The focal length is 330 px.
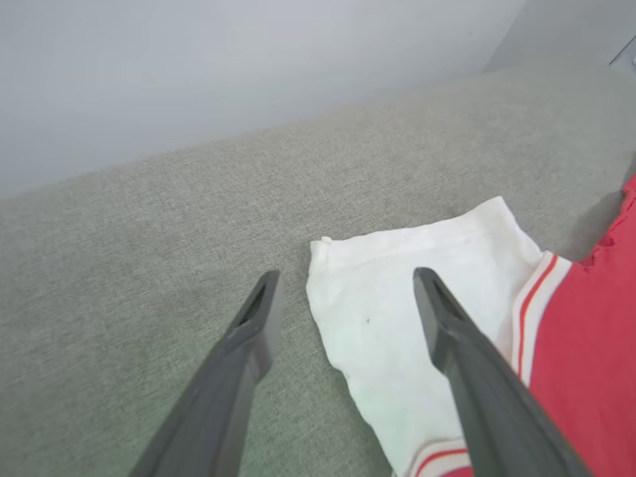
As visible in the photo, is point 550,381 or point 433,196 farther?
point 433,196

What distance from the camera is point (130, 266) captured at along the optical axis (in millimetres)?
216

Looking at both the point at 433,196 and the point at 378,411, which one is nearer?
the point at 378,411

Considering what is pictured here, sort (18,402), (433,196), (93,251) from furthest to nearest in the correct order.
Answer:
(433,196) → (93,251) → (18,402)

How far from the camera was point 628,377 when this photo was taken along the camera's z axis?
19.9cm

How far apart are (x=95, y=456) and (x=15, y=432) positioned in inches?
1.64

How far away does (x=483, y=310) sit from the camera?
0.215m

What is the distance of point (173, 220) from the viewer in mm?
236

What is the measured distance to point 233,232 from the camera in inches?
9.23

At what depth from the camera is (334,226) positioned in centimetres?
24.4

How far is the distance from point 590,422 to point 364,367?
14.6cm

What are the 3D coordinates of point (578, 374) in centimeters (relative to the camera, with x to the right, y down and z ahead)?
(17.1, 9.0, 19.9)

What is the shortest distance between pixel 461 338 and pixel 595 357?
212mm

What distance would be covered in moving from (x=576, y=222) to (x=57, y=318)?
0.391m

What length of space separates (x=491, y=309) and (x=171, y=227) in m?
0.228

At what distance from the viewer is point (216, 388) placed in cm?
7.0

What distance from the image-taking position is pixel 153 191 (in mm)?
230

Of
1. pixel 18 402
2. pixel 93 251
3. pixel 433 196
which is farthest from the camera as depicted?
pixel 433 196

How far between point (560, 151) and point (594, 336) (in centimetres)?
21.3

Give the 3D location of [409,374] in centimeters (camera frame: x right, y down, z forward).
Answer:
(5.3, 7.9, 18.8)

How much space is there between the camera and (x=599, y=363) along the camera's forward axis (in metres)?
0.203

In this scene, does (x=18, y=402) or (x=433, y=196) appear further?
(x=433, y=196)

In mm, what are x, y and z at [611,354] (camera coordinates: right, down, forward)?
(205, 82, 207)
